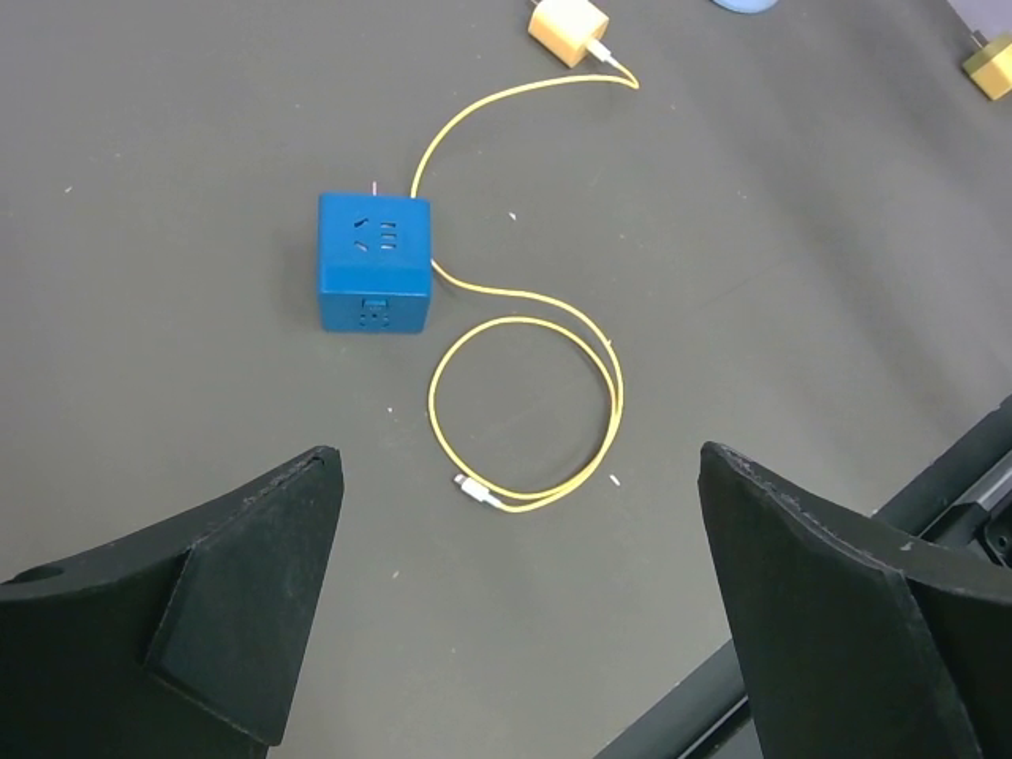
Does moving the yellow charger block at (x=563, y=30) leftward, as the camera sees it, eat into the gap between it and the blue cube socket? -> Yes
Reading the image from its top edge downward, does the yellow charger block at (x=563, y=30) come before the blue cube socket? -> Yes
An arrow in the image starts at the blue cube socket and ends at the yellow charger block at (x=563, y=30). Ignoring vertical movement, which way does it point, left or right? -> Right
